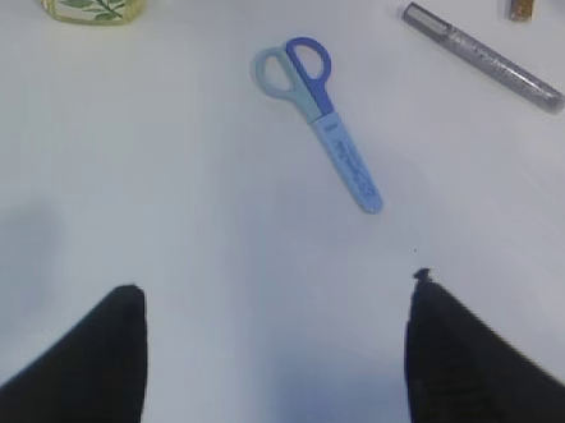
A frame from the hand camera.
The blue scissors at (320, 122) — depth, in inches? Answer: About 15.2 inches from the camera.
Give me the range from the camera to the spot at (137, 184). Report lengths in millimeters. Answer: 354 millimeters from the camera.
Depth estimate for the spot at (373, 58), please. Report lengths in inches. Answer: I'd estimate 16.4 inches.
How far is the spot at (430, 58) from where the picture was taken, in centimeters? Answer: It's 42.8 centimeters away.
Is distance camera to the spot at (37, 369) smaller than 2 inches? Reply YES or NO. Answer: NO
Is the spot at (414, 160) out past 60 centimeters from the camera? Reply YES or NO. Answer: NO
